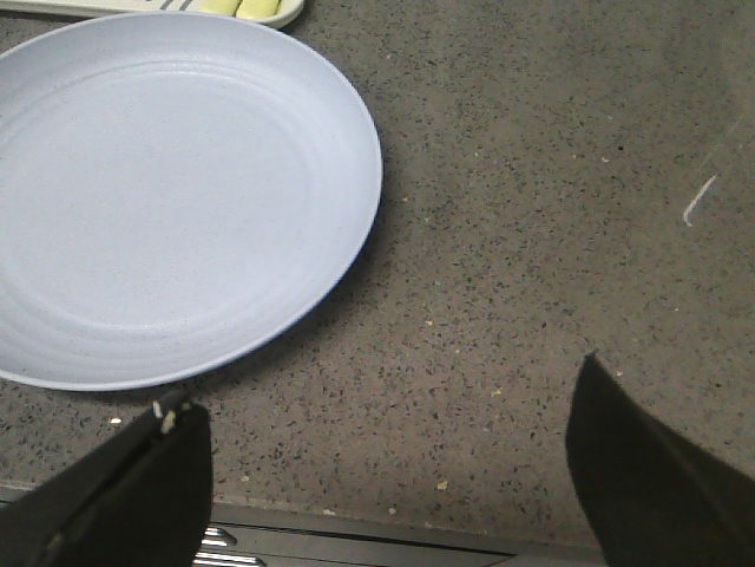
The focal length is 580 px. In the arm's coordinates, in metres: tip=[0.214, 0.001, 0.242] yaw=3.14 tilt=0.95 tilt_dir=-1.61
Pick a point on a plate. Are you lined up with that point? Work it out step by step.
Plate: pixel (178, 190)
Spot straight below the gripper: (376, 541)
Offset right in the picture ≈ -0.101 m
Offset up in the picture ≈ 0.166 m
Picture right, in the arm's axes = (cos(yaw), sin(yaw)) = (cos(3.14), sin(3.14)) = (-1.000, 0.002)
Picture up, in the arm's axes = (-sin(yaw), cos(yaw)) = (-0.002, -1.000)
Move = offset right * picture right + offset up * picture up = -0.101 * (-1.000, 0.002) + 0.166 * (-0.002, -1.000) = (0.101, -0.166) m
Goal = tip + move = (0.214, 0.001) + (0.101, -0.166) = (0.315, -0.165) m
Length of the move = sqrt(0.101^2 + (-0.166)^2) = 0.194 m
Lined up (within 0.02 m)? 0.194 >= 0.02, so no
